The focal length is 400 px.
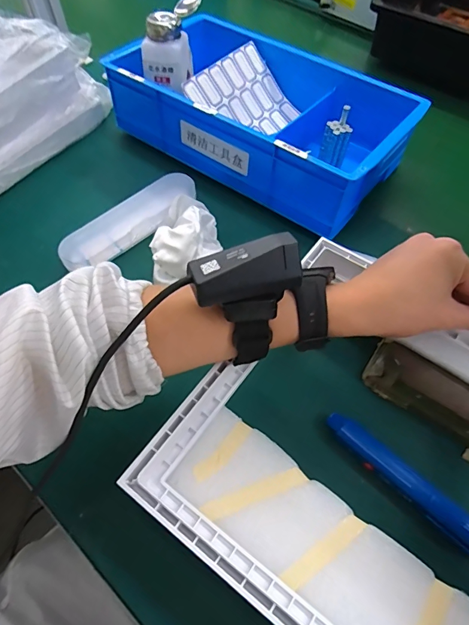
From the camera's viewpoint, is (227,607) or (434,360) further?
(434,360)

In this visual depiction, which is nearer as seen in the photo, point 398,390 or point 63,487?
point 63,487

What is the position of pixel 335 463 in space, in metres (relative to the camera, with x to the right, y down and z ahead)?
(0.084, 0.126, 0.335)

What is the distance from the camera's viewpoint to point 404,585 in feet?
0.86

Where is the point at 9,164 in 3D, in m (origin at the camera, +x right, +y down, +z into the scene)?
(-0.278, -0.184, 0.499)

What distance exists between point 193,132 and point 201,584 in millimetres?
443

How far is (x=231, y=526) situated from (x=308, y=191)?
32.1 centimetres

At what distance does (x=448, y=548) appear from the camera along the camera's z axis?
0.30 m

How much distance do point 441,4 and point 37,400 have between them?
2.961 ft

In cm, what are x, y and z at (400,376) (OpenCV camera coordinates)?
(14.4, 5.6, 35.0)

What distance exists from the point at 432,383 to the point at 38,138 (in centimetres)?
53.2

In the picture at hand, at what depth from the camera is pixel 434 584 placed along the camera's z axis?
0.860 feet

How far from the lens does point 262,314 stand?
10.52 inches

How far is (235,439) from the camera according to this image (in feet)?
1.02

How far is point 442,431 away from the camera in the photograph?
354 mm

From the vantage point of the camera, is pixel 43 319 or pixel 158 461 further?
pixel 158 461

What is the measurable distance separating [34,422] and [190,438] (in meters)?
0.11

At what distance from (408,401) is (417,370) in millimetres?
29

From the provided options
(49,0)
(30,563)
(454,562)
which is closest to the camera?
(454,562)

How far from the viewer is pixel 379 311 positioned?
287mm

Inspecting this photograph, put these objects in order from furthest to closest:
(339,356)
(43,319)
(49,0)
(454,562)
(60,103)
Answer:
(49,0) > (60,103) > (339,356) > (454,562) > (43,319)

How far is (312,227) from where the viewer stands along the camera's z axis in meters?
0.45

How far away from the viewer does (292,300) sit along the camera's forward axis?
279mm
